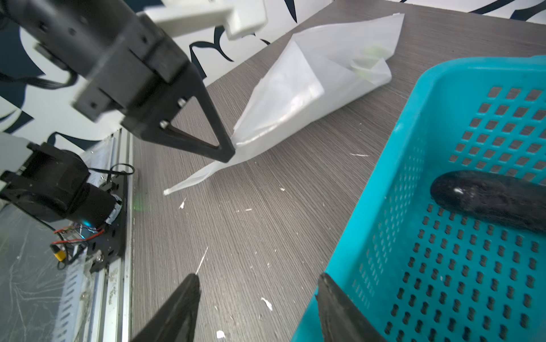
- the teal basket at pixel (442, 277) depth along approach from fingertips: 5 centimetres.
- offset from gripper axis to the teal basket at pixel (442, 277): Right by 16 centimetres, then down by 7 centimetres.
